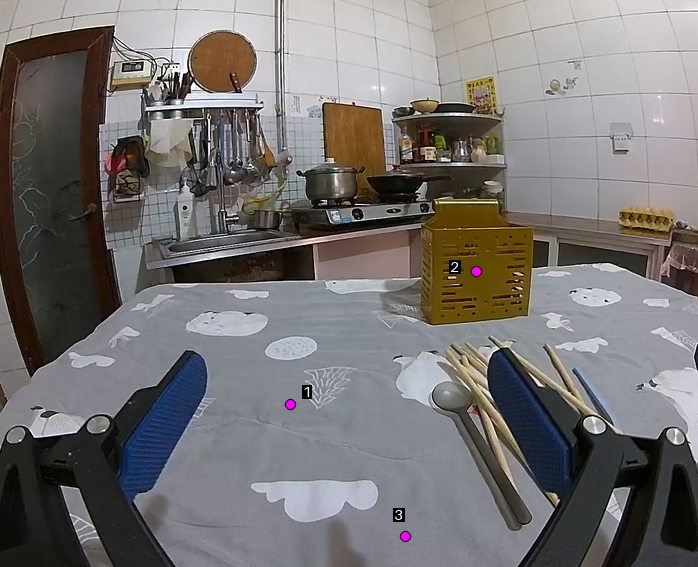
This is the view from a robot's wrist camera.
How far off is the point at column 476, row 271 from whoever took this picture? 0.44 metres.
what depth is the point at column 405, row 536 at 0.15 metres.
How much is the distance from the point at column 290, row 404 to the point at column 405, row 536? 0.16 metres.
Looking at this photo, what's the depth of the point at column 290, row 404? 0.29 metres.
